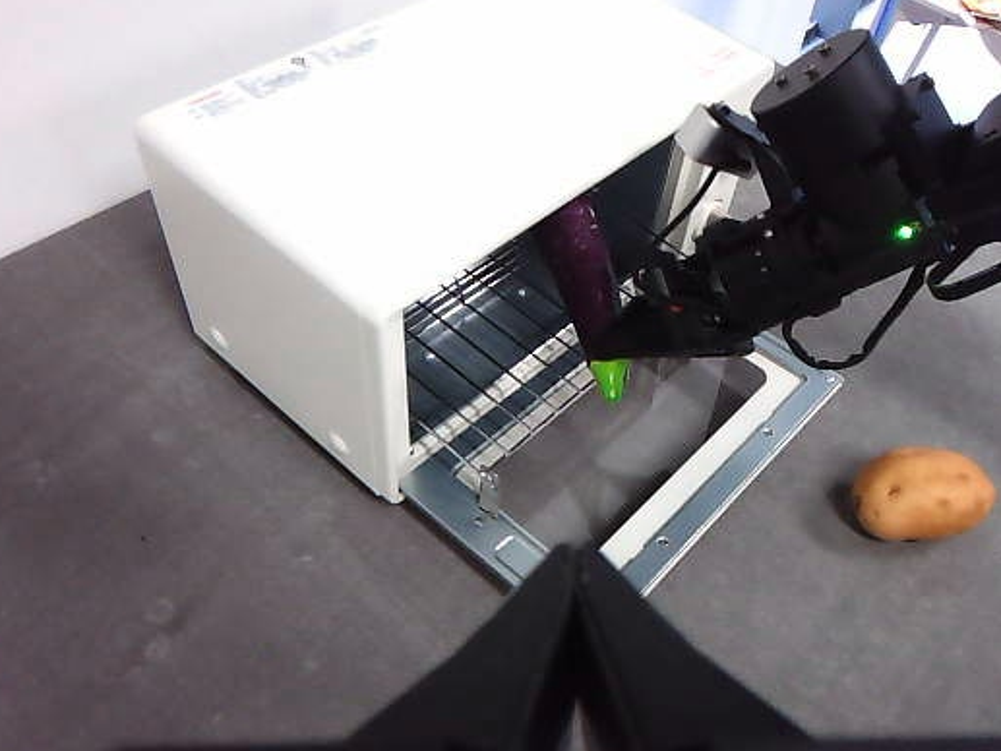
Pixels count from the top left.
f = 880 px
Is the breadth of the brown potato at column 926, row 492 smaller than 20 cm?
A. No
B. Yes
B.

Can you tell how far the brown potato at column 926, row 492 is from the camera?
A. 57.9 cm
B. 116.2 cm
A.

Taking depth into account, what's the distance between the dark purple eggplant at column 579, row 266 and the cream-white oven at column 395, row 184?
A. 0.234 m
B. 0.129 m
B.

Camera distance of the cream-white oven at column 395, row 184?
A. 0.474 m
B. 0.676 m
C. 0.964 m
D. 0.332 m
A.

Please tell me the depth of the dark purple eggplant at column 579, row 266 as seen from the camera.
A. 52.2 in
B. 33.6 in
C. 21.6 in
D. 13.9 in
C.

